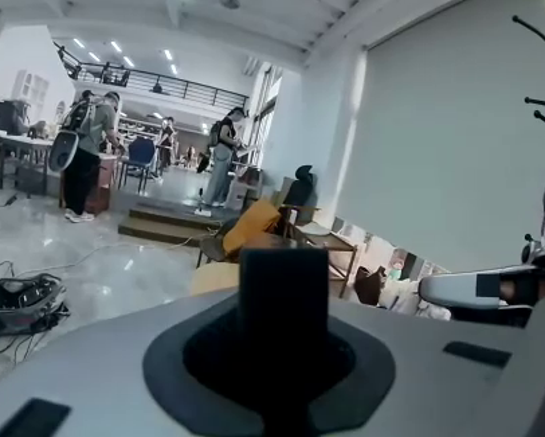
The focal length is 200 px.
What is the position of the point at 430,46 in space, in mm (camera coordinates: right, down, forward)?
(1263, -1258, 1023)

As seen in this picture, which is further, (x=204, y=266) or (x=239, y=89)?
(x=239, y=89)

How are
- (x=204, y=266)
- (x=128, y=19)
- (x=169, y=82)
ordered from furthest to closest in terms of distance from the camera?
(x=169, y=82) > (x=128, y=19) > (x=204, y=266)

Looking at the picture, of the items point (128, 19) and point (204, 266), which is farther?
point (128, 19)

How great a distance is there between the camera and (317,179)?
2041 mm

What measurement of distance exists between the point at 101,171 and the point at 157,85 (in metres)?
2.98

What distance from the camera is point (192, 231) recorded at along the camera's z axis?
7.870 feet

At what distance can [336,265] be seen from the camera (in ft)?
5.47

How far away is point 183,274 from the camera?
169.8 centimetres

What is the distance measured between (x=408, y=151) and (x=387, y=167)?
0.22 metres

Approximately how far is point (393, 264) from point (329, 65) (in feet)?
7.35

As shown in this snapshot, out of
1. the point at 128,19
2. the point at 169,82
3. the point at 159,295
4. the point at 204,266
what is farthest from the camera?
the point at 169,82

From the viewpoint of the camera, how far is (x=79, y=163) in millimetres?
1668

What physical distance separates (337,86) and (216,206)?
235.9 cm

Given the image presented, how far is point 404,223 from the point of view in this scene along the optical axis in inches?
51.62

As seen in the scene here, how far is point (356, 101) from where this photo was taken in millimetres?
1815

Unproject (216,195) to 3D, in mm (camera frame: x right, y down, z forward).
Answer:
(-856, -341, 3055)

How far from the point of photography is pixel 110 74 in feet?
11.56

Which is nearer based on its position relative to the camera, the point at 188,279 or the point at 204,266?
the point at 204,266

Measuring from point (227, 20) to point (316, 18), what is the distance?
1199 millimetres

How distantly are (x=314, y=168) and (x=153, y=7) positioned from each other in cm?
307.7

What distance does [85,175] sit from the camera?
176.3 cm

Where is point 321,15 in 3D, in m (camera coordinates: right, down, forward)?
(0.612, -2.274, 1.628)
